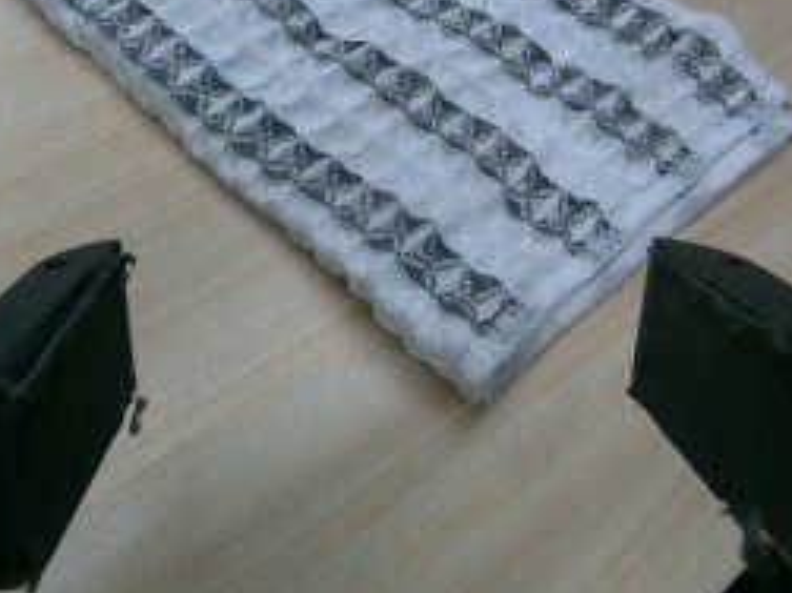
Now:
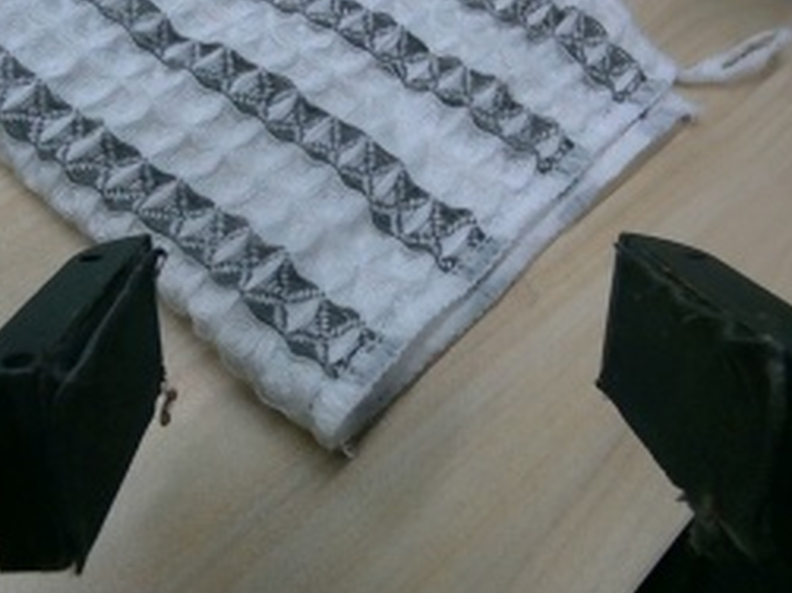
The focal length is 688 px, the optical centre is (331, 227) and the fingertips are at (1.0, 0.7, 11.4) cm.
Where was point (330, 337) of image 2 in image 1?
[473, 301]
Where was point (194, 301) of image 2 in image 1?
[351, 261]
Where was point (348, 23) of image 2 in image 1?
[478, 31]
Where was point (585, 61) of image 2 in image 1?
[699, 78]
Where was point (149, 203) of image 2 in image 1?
[305, 175]
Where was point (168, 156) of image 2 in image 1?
[320, 136]
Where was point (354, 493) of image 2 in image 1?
[492, 444]
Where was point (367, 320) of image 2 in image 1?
[508, 288]
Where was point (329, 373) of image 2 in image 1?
[477, 330]
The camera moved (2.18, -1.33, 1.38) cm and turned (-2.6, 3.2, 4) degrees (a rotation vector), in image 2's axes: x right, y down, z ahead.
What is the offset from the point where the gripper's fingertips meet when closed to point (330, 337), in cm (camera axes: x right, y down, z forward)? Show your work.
In image 1: (473, 301)
Lens distortion: small
With the camera's turn undone = (473, 301) rotated by (2.6, -3.2, -4) degrees = (437, 260)
Shift in x = 437 - 330 = 107 px
Pixels from centre = 437 - 331 = 106 px
Depth = (focal length * move right - pixels from centre * move ahead) / shift = (688 * 2.18 - 106 * 1.38) / 107 = (1499.84 - 146.28) / 107 = 1353.56 / 107 = 12.7 cm
Right of the camera = (x - centre x) * depth / focal length = (330 - 331) * 12.7 / 688 = 0.0 cm
Down from the camera = (y - centre y) * depth / focal length = (337 - 227) * 12.7 / 688 = 2.0 cm
Offset = (right, down, depth) - fingertips = (0.0, 2.0, 12.7) - (1.0, 0.7, 11.4) = (-1.0, 1.3, 1.3) cm
Is that point where the fingertips would close? maybe
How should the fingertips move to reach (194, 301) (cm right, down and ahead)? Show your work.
In image 1: (351, 261)
Lens distortion: small
With the camera's turn undone = (351, 261) rotated by (2.6, -3.2, -4) degrees = (314, 230)
Shift in x = 314 - 194 = 120 px
Pixels from centre = 314 - 331 = -17 px
Depth = (focal length * move right - pixels from centre * move ahead) / shift = (688 * 2.18 - (-17) * 1.38) / 120 = (1499.84 - (-23.46)) / 120 = 1523.3 / 120 = 12.7 cm
Right of the camera = (x - centre x) * depth / focal length = (194 - 331) * 12.7 / 688 = -2.5 cm
Down from the camera = (y - centre y) * depth / focal length = (301 - 227) * 12.7 / 688 = 1.4 cm
Offset = (right, down, depth) - fingertips = (-2.5, 1.4, 12.7) - (1.0, 0.7, 11.4) = (-3.5, 0.7, 1.3) cm
Is that point where the fingertips would close? maybe
